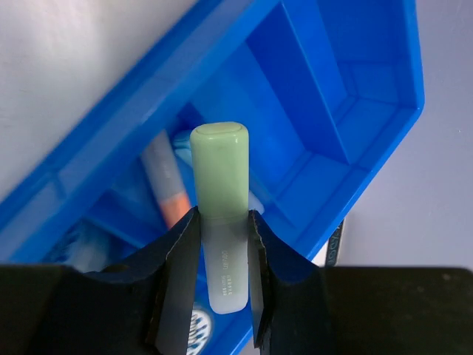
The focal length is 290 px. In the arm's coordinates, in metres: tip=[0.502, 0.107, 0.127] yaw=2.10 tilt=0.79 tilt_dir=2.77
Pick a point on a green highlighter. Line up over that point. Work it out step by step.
Green highlighter: at (220, 170)
Spot straight below the gripper: (224, 214)
Error right in the image ~ -0.008 m
Error up in the image ~ 0.029 m
Image right, in the arm's axes = (cos(yaw), sin(yaw)) = (cos(2.10), sin(2.10)) = (-0.505, 0.863)
Image up, in the arm's axes = (-sin(yaw), cos(yaw)) = (-0.863, -0.505)
Move = error right * image right + error up * image up = -0.008 * (-0.505, 0.863) + 0.029 * (-0.863, -0.505) = (-0.021, -0.022) m
Goal = tip + move = (0.502, 0.107) + (-0.021, -0.022) = (0.481, 0.085) m
Length of the move = sqrt((-0.021)**2 + (-0.022)**2) = 0.030 m
Lined up to begin with (within 0.02 m)? 0.030 >= 0.02, so no
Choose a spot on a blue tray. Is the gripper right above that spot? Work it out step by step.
Blue tray: at (417, 66)
Spot straight below the gripper: (224, 214)
Error right in the image ~ 0.210 m
Error up in the image ~ 0.065 m
Image right, in the arm's axes = (cos(yaw), sin(yaw)) = (cos(2.10), sin(2.10)) = (-0.505, 0.863)
Image up, in the arm's axes = (-sin(yaw), cos(yaw)) = (-0.863, -0.505)
Move = error right * image right + error up * image up = 0.210 * (-0.505, 0.863) + 0.065 * (-0.863, -0.505) = (-0.162, 0.148) m
Goal = tip + move = (0.502, 0.107) + (-0.162, 0.148) = (0.340, 0.255) m
Length of the move = sqrt((-0.162)**2 + 0.148**2) = 0.219 m
Lined up (within 0.02 m)? 0.219 >= 0.02, so no
